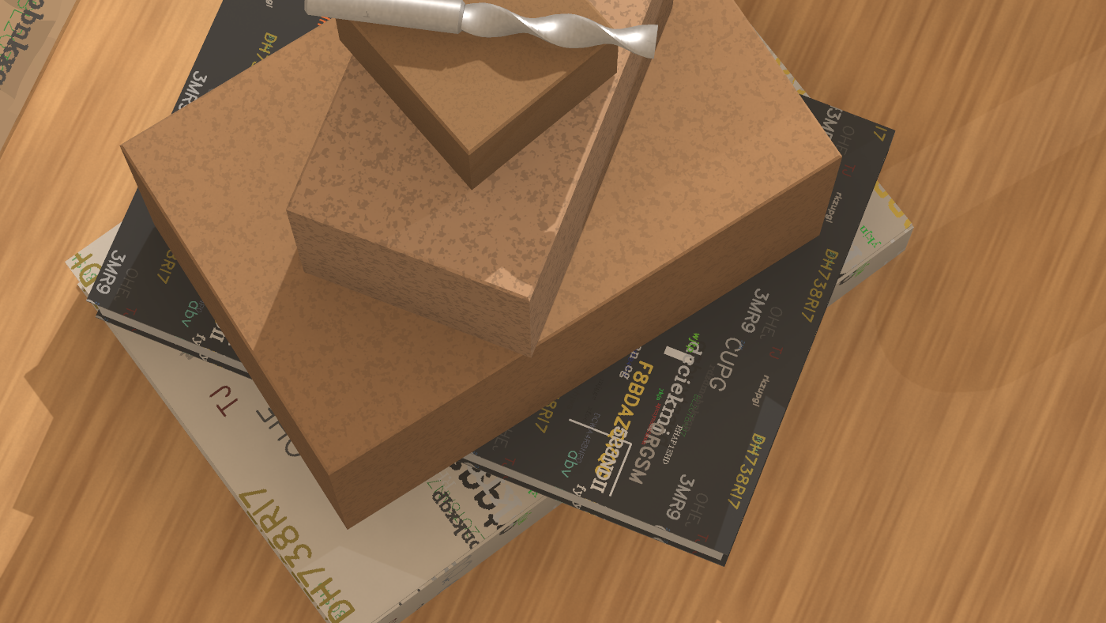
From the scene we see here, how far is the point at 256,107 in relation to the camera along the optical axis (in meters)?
1.002

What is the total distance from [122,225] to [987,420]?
0.311m

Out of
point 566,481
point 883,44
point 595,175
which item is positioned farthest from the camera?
point 883,44

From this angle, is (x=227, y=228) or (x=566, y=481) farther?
(x=566, y=481)

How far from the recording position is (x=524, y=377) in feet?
3.320

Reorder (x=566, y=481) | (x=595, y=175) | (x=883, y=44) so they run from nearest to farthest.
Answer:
(x=595, y=175)
(x=566, y=481)
(x=883, y=44)

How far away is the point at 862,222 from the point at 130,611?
29.0 centimetres

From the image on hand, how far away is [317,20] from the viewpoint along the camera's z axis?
1.106 metres

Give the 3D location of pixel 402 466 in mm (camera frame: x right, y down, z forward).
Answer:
(-49, 50, 1023)

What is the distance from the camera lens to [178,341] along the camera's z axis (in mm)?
1094

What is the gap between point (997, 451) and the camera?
112.2 centimetres

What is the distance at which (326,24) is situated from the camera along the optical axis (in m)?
1.008

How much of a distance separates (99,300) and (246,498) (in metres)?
0.084

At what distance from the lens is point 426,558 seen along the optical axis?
1.081 metres

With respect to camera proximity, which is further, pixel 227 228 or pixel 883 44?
pixel 883 44

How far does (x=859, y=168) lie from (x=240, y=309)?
0.234 metres

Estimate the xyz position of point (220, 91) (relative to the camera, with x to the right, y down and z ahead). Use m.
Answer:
(-0.105, -0.070, 1.003)

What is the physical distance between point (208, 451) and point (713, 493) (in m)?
0.175

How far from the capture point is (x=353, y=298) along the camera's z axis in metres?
0.986

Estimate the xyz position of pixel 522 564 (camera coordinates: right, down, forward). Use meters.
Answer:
(-0.011, 0.088, 1.112)

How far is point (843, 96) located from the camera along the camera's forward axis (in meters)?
1.155

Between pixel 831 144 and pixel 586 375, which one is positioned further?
pixel 586 375

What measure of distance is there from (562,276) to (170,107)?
0.232 m
